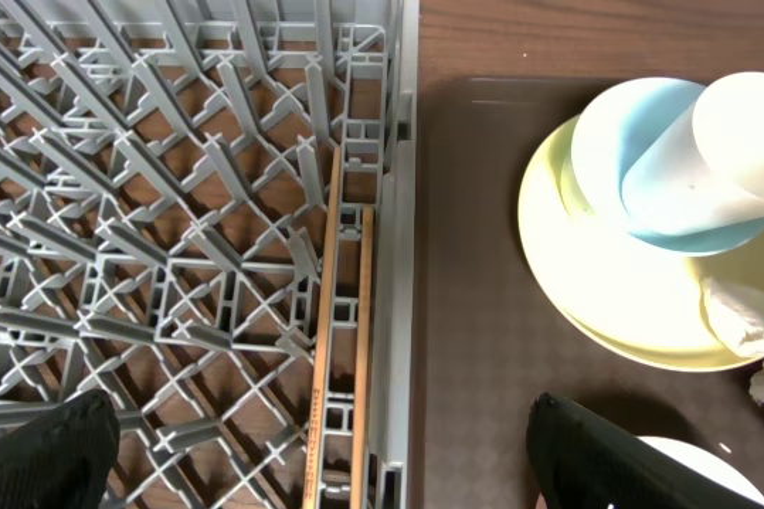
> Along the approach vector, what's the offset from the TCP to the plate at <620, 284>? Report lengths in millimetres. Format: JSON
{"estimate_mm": 196}
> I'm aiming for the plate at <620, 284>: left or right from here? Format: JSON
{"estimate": "right"}
